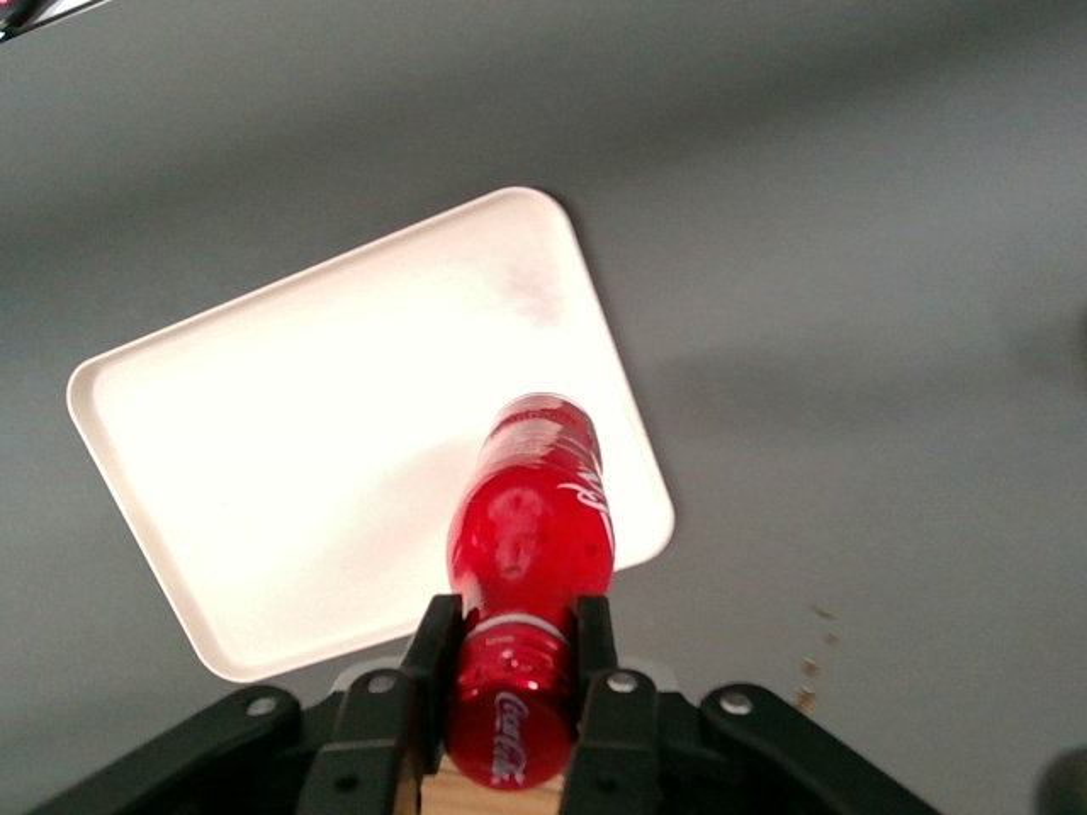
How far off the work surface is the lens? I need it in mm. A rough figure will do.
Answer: About 434 millimetres
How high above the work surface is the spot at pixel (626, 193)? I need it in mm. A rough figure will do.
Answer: About 0 millimetres
